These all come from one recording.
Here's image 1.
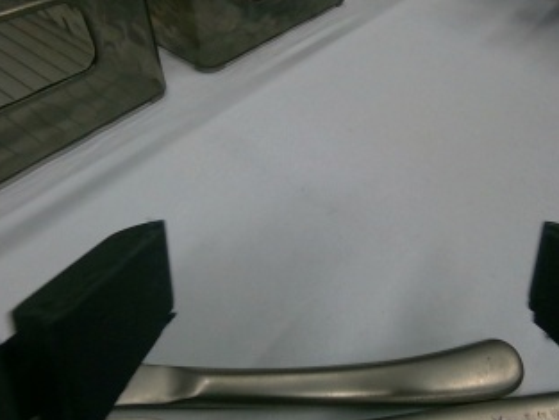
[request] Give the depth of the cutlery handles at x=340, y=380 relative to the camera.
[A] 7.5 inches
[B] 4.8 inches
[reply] [B] 4.8 inches
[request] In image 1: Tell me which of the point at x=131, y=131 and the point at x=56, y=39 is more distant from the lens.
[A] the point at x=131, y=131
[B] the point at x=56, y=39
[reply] [B] the point at x=56, y=39
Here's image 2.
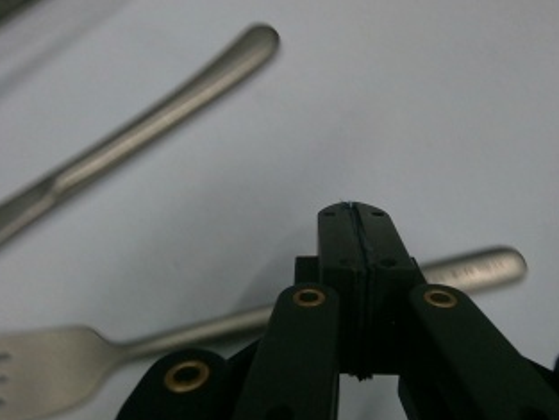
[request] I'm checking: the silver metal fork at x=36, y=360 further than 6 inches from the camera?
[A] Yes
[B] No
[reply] [B] No
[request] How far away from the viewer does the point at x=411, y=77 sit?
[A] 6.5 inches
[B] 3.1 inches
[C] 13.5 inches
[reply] [A] 6.5 inches
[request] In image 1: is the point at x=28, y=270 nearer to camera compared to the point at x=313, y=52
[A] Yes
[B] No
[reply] [A] Yes
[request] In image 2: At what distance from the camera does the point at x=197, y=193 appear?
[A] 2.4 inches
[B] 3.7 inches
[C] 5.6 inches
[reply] [C] 5.6 inches
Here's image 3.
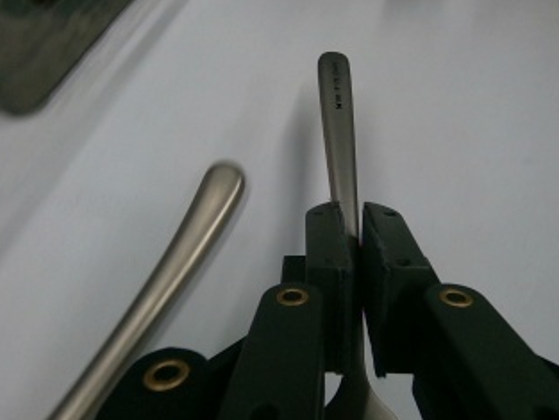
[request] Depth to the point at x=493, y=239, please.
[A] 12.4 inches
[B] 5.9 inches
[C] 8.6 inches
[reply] [B] 5.9 inches
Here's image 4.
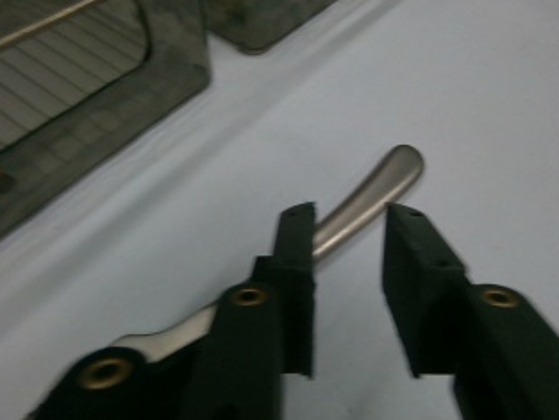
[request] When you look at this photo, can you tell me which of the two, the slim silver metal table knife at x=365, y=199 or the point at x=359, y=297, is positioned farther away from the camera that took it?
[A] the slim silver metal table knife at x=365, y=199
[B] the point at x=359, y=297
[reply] [A] the slim silver metal table knife at x=365, y=199
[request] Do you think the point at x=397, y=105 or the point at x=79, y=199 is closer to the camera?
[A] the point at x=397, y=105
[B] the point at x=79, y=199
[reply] [B] the point at x=79, y=199
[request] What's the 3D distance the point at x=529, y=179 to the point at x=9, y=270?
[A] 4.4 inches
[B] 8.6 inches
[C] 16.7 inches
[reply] [B] 8.6 inches
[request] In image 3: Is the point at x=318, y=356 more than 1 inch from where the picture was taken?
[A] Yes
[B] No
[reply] [A] Yes
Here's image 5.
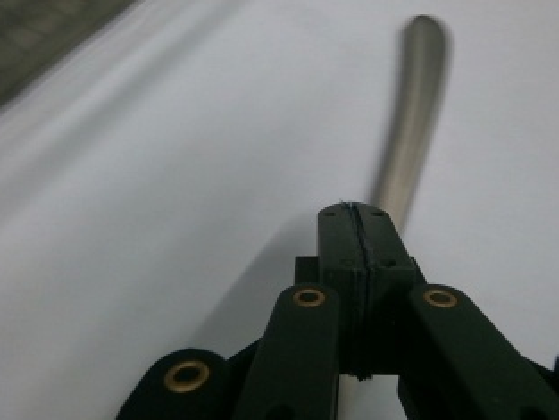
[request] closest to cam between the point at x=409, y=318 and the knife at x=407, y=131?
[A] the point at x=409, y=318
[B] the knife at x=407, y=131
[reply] [A] the point at x=409, y=318
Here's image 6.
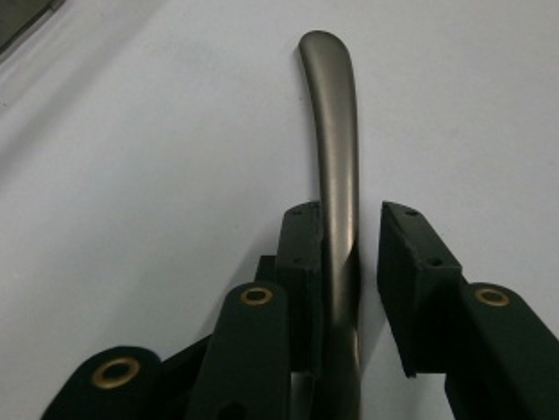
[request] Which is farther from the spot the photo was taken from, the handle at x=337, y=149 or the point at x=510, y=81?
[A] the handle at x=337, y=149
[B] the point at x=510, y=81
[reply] [B] the point at x=510, y=81
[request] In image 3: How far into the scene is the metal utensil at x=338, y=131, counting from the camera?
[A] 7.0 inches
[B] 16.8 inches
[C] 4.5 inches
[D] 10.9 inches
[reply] [C] 4.5 inches
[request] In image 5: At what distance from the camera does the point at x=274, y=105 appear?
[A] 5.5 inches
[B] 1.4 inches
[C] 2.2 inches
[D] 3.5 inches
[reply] [A] 5.5 inches
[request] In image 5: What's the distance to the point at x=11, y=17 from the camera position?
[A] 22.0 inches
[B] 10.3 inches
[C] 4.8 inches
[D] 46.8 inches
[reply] [C] 4.8 inches
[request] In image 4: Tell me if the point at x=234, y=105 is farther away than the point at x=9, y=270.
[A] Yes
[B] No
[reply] [A] Yes
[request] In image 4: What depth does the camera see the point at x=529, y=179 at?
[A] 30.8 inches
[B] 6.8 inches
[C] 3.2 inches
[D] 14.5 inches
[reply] [B] 6.8 inches
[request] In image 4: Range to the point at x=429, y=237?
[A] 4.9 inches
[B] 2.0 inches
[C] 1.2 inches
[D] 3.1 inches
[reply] [D] 3.1 inches
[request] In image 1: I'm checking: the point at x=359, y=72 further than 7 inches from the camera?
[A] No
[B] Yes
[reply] [B] Yes
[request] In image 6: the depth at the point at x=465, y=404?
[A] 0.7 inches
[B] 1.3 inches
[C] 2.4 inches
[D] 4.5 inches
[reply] [C] 2.4 inches
